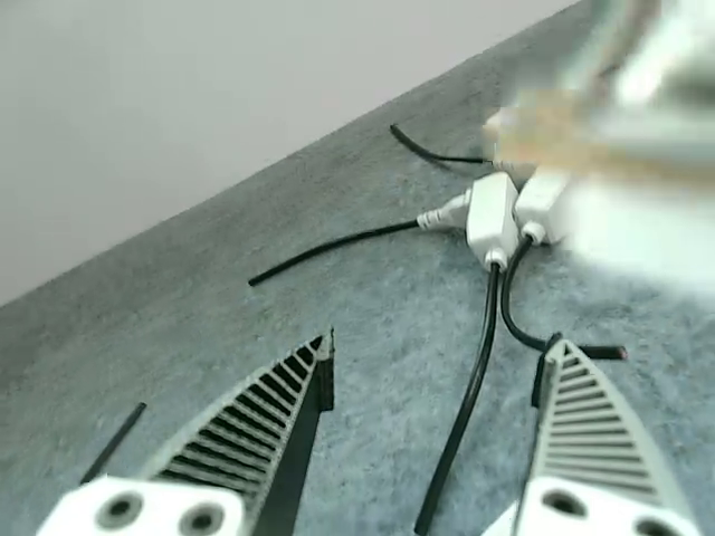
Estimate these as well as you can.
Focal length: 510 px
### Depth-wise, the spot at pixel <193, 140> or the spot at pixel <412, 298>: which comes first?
That's the spot at pixel <412, 298>.

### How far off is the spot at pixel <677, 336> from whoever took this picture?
Close to 19.6 cm.

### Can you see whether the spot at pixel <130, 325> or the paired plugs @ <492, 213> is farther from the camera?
The more distant is the spot at pixel <130, 325>.

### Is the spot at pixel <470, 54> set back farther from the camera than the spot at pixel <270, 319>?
Yes.

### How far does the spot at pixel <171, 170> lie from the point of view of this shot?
Somewhere near 49.8 cm.

